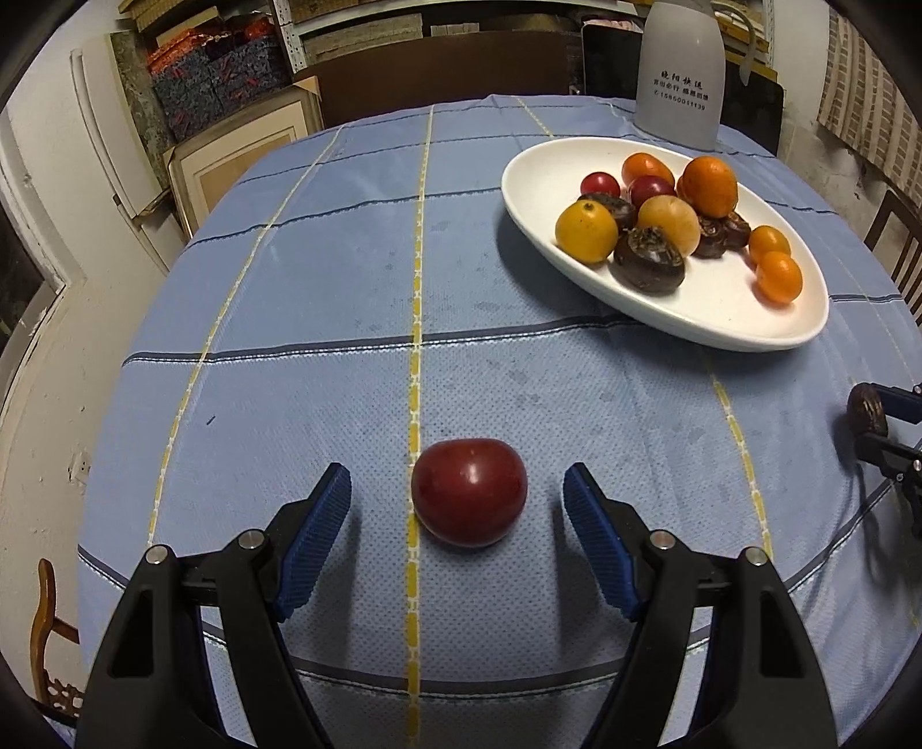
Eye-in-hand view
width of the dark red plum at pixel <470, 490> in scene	3.8 cm.
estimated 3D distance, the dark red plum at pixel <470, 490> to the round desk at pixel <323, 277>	19.0 cm.
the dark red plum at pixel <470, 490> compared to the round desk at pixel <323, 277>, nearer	The dark red plum.
